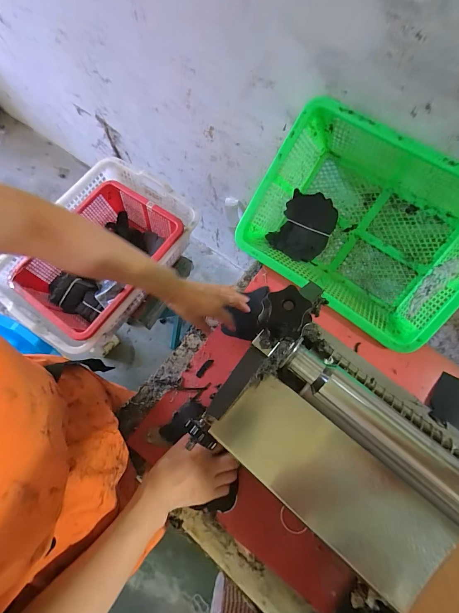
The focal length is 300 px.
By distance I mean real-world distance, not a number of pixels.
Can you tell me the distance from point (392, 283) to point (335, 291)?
129 millimetres

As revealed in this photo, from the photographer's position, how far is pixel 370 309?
1.888 ft

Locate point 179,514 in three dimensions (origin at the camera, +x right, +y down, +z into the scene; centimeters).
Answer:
(-8.0, 33.0, 47.6)

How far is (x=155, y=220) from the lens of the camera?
2.771 ft

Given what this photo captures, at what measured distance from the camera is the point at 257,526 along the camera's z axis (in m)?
0.466

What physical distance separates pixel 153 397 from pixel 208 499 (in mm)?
192

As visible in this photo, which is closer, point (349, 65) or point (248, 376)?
point (248, 376)

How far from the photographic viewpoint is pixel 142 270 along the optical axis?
43.9cm

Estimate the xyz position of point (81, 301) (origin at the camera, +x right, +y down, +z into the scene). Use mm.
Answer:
(-390, -14, 787)

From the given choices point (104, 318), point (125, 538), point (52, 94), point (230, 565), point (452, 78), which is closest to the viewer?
point (125, 538)

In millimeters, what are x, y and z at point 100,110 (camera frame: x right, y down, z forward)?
(-464, -703, 1073)

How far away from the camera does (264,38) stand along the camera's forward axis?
51.7 cm

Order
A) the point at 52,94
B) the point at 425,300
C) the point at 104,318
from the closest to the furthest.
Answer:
1. the point at 425,300
2. the point at 104,318
3. the point at 52,94

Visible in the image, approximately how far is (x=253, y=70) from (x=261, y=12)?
8.5 centimetres

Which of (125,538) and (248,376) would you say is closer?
(248,376)

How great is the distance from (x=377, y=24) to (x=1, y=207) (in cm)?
51.3

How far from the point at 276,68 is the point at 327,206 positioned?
26.0 cm

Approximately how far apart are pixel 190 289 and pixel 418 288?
0.435 m

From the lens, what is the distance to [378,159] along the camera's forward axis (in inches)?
21.13

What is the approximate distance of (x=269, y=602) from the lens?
43.4 centimetres

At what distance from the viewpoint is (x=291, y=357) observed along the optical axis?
13.10 inches

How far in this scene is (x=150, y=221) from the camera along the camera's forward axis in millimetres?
868

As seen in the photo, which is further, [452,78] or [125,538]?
[452,78]
